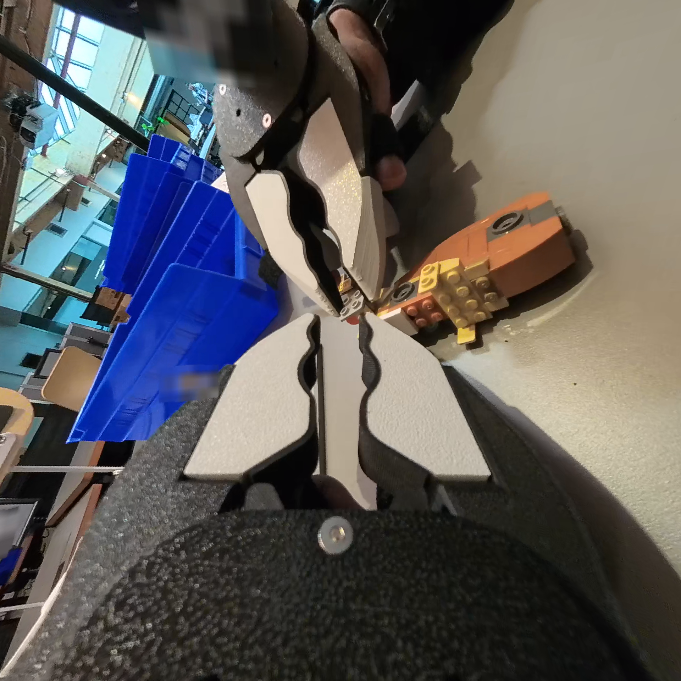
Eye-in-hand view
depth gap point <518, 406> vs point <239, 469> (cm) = 4.7
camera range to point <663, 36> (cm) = 12.1
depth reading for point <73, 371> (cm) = 156.2
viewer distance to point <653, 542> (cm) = 7.6
